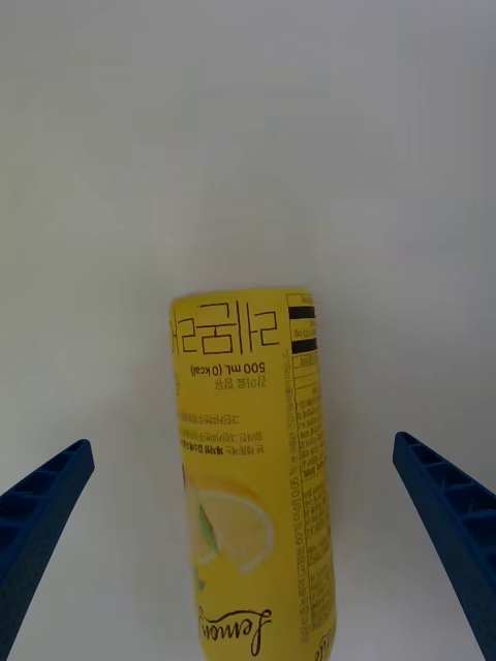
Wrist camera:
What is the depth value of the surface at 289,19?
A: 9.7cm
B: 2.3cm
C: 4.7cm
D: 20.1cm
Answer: D
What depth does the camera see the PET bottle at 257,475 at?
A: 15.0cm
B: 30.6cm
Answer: A
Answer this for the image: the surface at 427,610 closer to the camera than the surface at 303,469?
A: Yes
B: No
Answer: B
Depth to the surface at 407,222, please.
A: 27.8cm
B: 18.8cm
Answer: B
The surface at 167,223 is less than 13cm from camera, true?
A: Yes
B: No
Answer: B
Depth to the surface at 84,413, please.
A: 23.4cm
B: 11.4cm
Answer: A
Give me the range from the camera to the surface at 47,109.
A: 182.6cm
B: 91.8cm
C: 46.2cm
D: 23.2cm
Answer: D
